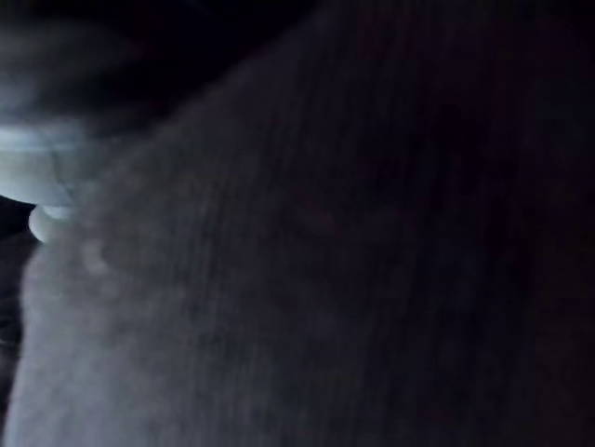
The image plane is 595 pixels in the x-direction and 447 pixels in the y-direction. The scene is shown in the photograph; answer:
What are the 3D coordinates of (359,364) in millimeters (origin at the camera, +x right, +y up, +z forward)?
(17, -32, 69)

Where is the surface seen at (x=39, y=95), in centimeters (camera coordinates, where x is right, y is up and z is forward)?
(-3.7, 2.1, 4.1)

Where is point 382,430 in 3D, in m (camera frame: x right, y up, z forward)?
(0.021, -0.044, 0.063)

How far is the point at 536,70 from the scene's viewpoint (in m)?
0.040

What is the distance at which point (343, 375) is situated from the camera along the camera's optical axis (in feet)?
0.216

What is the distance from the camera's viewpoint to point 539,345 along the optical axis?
0.047m

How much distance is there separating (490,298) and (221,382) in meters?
0.054

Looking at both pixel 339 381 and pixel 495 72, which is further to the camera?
pixel 339 381

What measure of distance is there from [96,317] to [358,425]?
0.057 metres

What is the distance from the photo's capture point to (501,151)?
2.05 inches

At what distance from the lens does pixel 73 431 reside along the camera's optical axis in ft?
0.207

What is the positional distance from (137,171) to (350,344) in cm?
5.2

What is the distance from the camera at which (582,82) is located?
44 mm

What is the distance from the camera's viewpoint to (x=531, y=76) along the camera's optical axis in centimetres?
4.0

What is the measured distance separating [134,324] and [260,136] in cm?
3.6

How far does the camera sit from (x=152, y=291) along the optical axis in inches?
1.75

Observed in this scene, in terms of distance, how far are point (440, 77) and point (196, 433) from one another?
0.248ft

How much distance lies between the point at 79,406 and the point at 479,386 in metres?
0.093

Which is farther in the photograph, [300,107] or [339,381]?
[339,381]

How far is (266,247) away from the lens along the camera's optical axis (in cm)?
6.2
